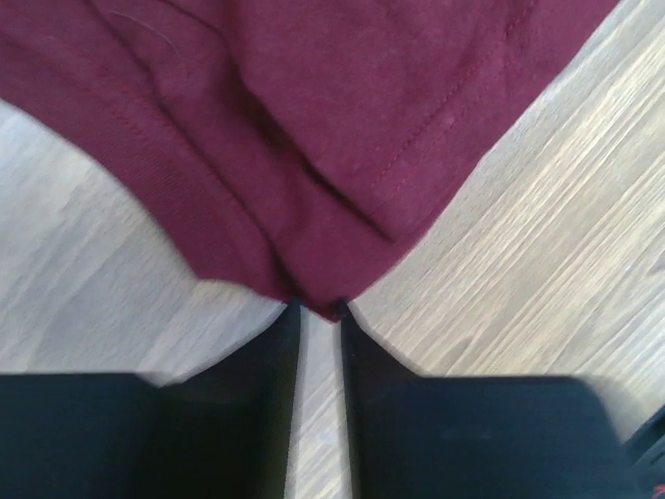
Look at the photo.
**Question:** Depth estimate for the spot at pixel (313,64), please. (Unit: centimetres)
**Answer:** 12.6

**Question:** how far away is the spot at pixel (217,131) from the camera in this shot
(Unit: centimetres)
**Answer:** 12.9

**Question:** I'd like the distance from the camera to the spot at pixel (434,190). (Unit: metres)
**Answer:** 0.156

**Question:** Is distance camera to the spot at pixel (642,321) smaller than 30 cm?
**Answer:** Yes.

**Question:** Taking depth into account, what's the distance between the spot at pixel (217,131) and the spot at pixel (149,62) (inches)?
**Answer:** 1.0

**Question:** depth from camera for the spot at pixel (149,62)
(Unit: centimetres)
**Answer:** 11.7

